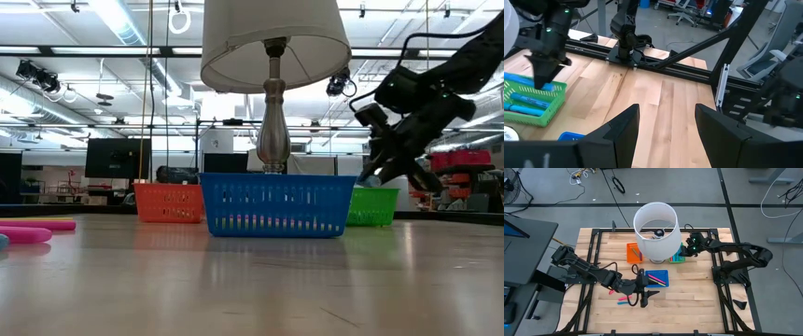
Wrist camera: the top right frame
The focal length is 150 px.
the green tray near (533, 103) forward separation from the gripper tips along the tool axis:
24.4 centimetres
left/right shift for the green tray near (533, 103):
Left: 32.0 centimetres
